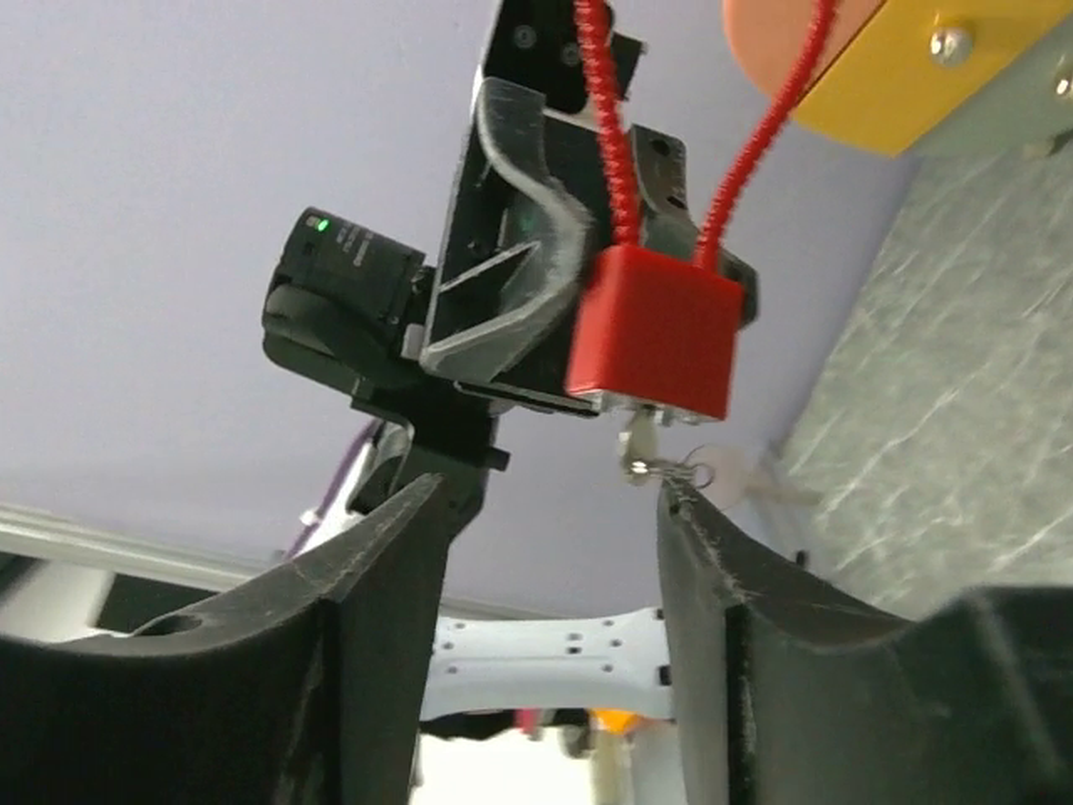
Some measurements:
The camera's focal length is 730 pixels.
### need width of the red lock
about 34 millimeters

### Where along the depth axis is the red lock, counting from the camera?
about 148 millimeters

